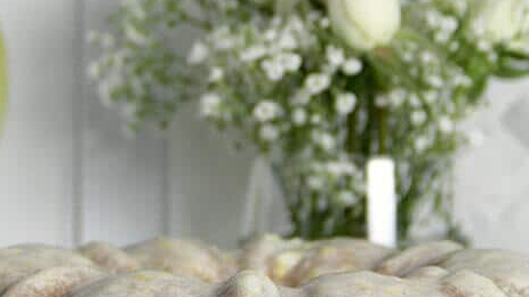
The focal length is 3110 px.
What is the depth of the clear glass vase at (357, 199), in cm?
108.8
